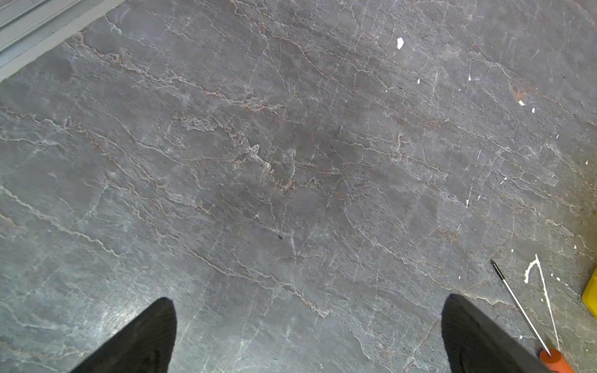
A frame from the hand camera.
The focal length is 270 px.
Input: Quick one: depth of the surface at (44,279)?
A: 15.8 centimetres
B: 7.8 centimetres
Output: A
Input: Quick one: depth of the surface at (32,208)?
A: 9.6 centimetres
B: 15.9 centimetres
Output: B
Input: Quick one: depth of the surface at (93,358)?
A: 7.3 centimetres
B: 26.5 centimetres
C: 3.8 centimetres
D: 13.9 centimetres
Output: A
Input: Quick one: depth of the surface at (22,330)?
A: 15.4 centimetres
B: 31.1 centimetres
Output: A
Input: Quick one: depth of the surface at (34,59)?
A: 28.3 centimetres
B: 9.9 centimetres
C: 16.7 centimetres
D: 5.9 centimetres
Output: C
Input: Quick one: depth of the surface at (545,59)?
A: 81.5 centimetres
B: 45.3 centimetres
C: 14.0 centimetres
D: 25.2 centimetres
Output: D
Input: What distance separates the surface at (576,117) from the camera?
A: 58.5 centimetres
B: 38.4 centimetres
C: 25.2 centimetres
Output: C
